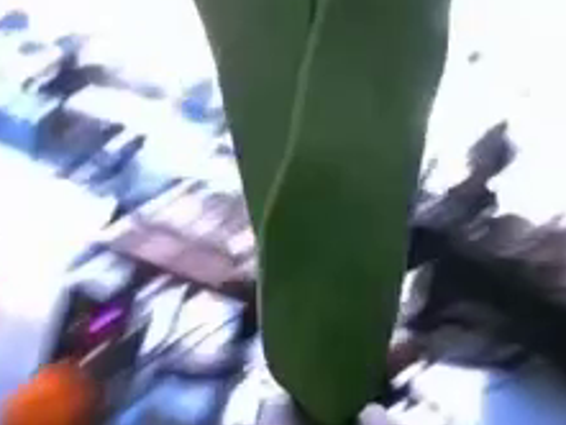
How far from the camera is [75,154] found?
394.9 centimetres

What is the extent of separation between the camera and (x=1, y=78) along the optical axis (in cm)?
398.1

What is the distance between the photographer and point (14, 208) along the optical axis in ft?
12.936

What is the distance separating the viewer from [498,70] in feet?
13.809

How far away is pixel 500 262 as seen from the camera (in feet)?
1.800

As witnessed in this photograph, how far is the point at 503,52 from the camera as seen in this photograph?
4.211m

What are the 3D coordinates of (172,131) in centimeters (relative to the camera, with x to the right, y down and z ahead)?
(-52.3, -37.0, 394.9)

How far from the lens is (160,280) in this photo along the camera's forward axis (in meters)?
1.864

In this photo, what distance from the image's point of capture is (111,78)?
4.026 meters

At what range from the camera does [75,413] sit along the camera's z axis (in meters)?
0.376

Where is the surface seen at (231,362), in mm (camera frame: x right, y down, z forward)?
(-194, 563, 3062)
